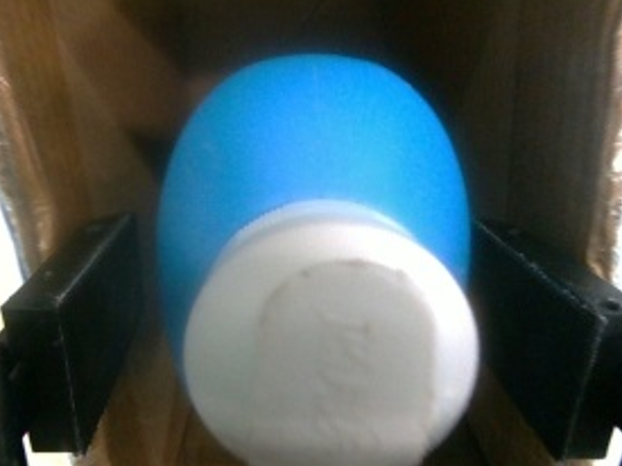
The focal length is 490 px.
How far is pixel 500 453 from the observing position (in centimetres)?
12.2

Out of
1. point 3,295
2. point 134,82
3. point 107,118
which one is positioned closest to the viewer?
point 107,118

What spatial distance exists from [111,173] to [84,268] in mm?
47

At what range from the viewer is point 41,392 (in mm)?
64

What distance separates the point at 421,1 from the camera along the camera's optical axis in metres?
0.164

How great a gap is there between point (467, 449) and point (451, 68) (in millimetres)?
101

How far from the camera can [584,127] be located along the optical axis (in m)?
0.083

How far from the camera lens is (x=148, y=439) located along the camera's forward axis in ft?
0.397

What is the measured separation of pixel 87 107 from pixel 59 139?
18 mm

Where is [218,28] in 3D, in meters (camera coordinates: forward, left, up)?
(0.218, 0.042, 0.093)

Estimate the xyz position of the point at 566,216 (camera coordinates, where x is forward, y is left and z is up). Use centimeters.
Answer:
(7.8, -3.8, 0.3)

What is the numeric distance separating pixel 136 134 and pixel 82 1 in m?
0.039

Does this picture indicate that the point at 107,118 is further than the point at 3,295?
No

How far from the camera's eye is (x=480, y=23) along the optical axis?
0.117 metres

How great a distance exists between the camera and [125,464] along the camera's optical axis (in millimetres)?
107

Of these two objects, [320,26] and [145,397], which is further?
[320,26]

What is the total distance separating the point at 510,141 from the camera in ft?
0.351
